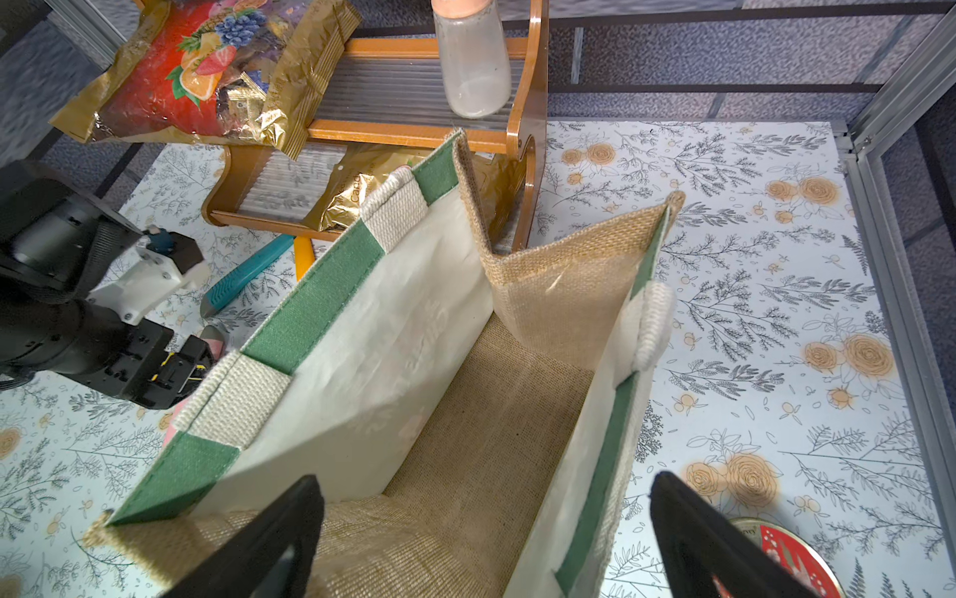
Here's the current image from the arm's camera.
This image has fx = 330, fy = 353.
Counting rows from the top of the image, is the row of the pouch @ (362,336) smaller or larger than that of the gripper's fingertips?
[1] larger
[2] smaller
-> 2
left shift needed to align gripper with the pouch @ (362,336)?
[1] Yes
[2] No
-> 1
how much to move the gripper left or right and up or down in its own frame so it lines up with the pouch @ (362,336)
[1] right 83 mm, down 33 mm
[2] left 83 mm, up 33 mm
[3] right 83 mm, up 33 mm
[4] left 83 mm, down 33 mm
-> 4
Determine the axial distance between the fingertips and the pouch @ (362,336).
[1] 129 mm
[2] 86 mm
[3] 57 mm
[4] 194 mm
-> 1
